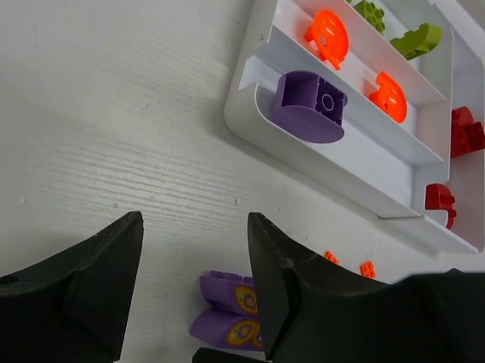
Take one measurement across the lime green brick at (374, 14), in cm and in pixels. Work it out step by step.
True size ≈ 3.6 cm
Edges: (361, 1), (385, 26)
Size in the image = √((385 − 361)² + (26 − 1)²) = 35 px
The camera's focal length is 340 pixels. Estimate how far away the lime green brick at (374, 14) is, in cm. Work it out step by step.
Distance from the camera = focal length × true size / size in the image = 340 × 3.6 / 35 = 35.0 cm
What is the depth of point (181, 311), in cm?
21.3
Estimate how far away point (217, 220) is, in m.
0.237
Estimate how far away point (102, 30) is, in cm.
20.9
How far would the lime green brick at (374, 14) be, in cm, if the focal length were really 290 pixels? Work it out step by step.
Distance from the camera = focal length × true size / size in the image = 290 × 3.6 / 35 = 29.8 cm
